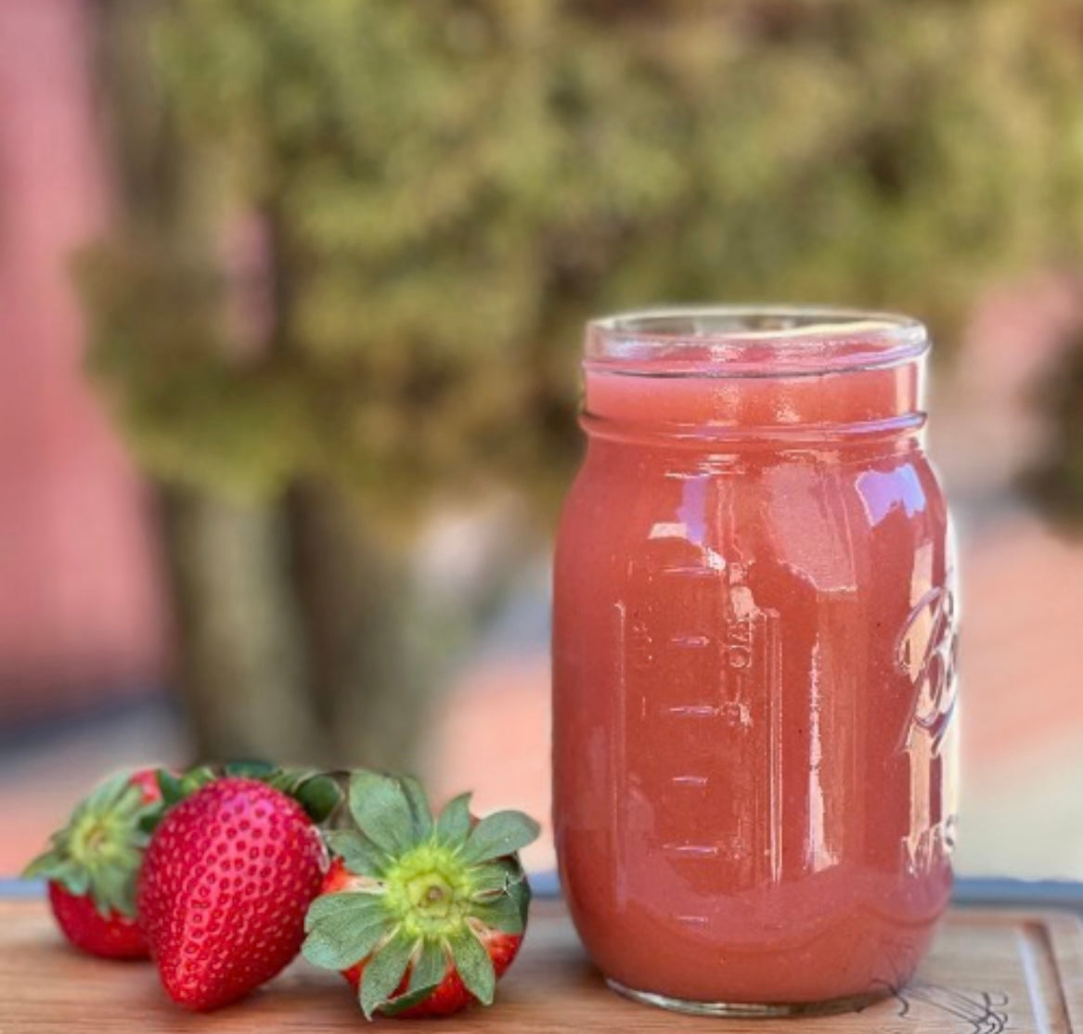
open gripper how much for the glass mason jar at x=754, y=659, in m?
0.078 m
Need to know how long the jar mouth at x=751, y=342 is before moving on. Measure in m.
0.066 m
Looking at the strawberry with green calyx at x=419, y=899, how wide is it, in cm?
3.9 cm
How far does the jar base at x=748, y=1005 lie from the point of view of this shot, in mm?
612 mm
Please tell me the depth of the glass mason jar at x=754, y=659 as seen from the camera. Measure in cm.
60.0 cm
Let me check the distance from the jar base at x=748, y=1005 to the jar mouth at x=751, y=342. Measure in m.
0.130 m
